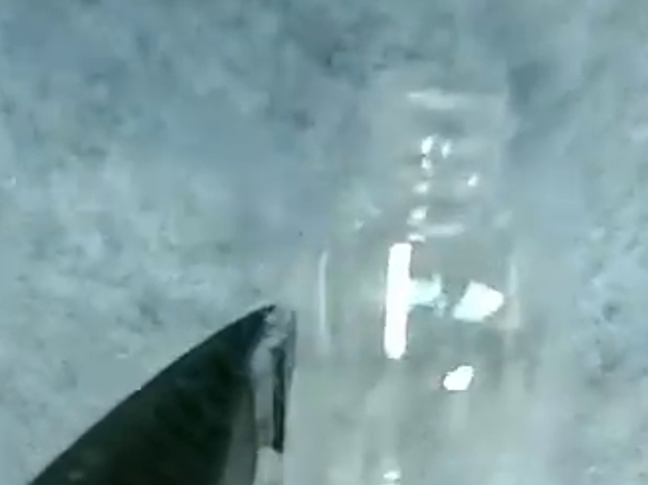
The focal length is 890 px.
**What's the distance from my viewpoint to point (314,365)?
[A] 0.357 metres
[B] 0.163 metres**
B

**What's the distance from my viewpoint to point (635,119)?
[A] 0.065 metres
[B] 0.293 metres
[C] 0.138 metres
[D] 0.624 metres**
C

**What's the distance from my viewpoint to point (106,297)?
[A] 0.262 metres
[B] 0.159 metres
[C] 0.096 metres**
B

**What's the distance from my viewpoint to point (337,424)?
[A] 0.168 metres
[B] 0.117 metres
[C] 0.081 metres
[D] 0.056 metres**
A

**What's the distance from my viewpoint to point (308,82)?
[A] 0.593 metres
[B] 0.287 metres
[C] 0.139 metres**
C

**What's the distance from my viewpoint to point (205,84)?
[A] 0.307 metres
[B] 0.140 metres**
B

